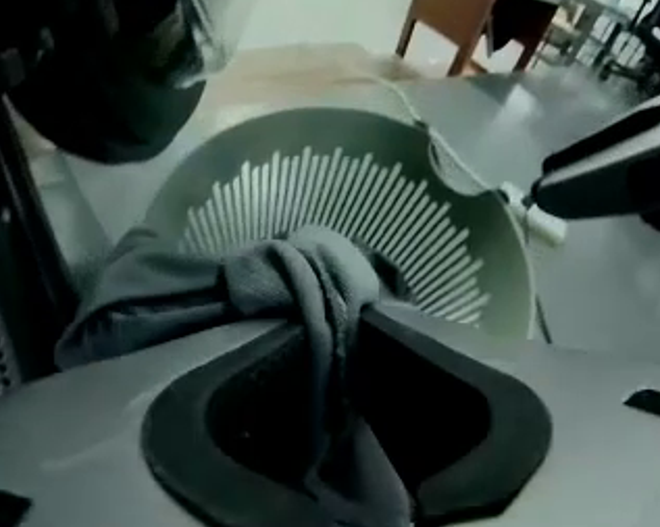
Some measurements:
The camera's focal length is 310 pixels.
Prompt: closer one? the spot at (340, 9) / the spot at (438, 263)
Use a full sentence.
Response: Between the spot at (438, 263) and the spot at (340, 9), the nearer to the camera turns out to be the spot at (438, 263).

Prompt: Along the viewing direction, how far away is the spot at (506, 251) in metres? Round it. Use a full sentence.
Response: From where the picture was taken, the spot at (506, 251) is about 0.30 m away.

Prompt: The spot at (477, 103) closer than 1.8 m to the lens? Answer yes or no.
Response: yes

